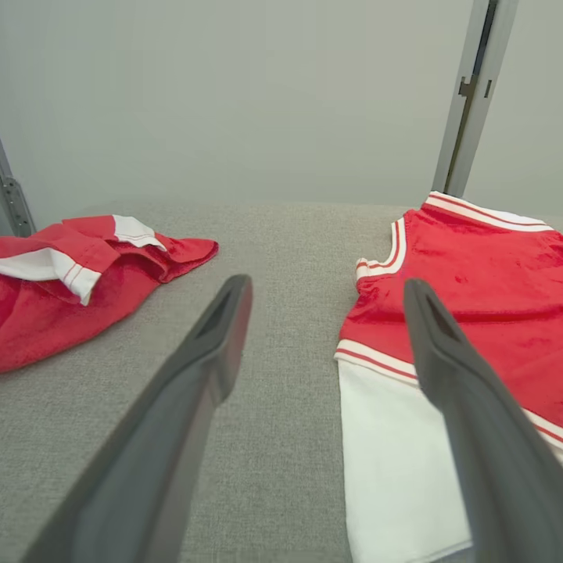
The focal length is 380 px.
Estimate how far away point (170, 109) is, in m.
0.789
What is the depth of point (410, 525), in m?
0.199
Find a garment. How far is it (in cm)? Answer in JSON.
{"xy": [8, 298], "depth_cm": 25.0}
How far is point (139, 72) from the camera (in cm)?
74.8
